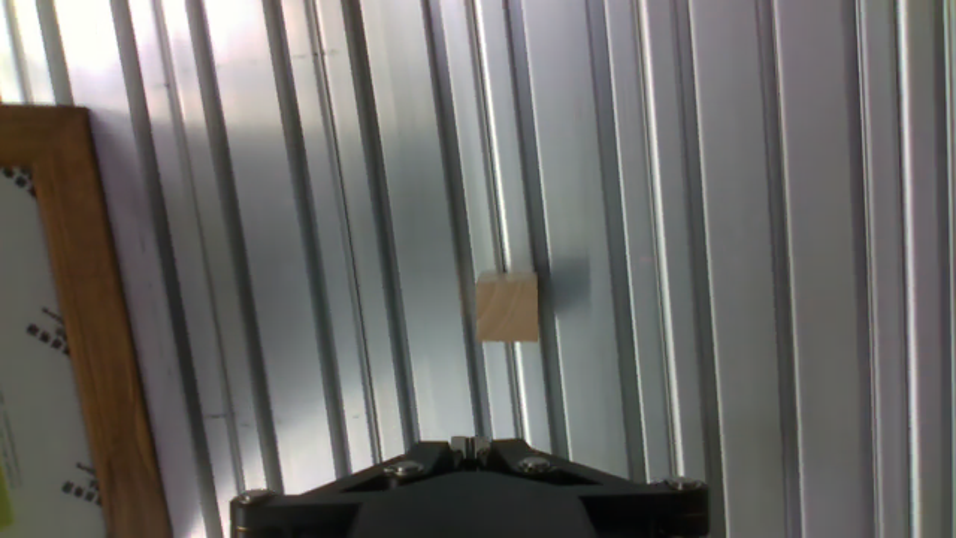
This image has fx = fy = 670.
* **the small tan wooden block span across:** 3 centimetres
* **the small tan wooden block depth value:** 33 centimetres
